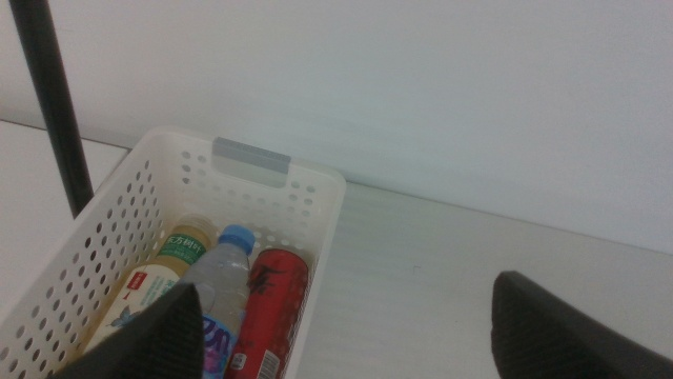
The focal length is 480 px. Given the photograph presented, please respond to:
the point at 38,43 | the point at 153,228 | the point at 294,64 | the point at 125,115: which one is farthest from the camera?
the point at 125,115

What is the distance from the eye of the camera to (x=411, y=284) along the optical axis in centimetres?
55.7

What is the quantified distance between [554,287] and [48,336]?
533mm

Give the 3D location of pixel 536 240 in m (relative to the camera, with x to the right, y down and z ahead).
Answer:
(0.269, 0.069, 0.641)

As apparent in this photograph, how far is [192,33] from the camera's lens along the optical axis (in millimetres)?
542

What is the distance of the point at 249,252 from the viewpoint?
1.453 ft

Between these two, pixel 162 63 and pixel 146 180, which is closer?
pixel 146 180

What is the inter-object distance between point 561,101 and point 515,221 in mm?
194

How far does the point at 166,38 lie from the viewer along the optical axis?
21.74 inches

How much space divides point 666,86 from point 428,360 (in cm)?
37.5

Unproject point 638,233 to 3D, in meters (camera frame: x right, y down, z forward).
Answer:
(0.405, 0.059, 0.641)

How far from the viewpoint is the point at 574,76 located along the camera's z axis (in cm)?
50.5

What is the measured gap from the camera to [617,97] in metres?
0.51

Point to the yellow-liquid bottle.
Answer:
(153, 290)

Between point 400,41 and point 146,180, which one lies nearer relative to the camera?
point 146,180

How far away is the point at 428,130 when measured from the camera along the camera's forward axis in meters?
0.59

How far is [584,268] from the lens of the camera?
615mm

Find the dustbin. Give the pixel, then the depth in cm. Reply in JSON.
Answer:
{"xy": [314, 227], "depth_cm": 47.7}

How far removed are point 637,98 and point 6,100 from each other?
77.8cm
